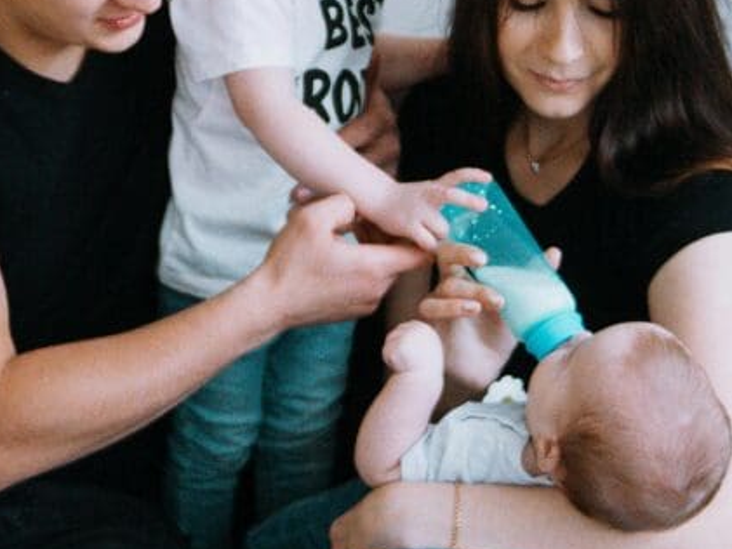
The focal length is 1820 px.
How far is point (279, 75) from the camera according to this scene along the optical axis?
1748 mm

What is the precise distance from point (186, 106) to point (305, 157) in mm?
203

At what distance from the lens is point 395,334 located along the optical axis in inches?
65.8

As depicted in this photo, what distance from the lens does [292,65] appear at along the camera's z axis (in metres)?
1.79

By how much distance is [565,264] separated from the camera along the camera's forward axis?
6.03 feet

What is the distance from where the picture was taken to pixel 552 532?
1655mm

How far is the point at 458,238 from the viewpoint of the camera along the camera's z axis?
174 centimetres

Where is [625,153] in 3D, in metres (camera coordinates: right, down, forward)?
(0.25, -0.12, 1.80)

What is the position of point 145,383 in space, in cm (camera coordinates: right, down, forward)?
(-20, 10, 168)

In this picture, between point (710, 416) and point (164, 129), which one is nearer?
point (710, 416)

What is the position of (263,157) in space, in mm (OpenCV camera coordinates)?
(-106, -121, 1880)

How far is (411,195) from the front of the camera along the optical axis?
5.66 ft

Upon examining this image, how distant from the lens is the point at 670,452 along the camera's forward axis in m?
1.53

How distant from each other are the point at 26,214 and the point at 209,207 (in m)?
0.19

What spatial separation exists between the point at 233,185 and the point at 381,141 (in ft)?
0.54

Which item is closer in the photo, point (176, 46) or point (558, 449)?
point (558, 449)

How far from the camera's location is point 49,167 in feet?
5.97

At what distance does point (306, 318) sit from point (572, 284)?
287 millimetres

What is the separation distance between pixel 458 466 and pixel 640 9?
465mm

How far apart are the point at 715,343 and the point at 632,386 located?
7.2 inches
